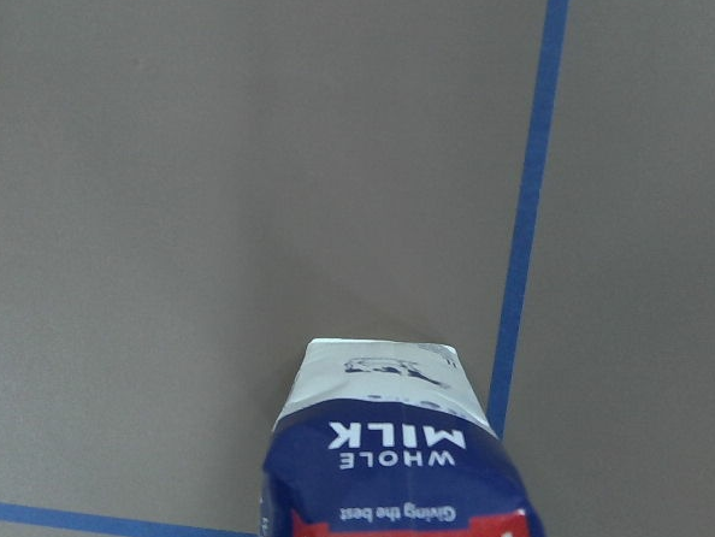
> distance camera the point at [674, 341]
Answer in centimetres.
27.8 cm or so.
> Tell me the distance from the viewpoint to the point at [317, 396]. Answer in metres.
That's 0.186 m.
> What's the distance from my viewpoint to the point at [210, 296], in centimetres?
Roughly 28.1 cm from the viewpoint.
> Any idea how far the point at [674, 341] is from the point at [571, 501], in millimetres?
approx 97 mm
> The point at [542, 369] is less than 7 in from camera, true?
no
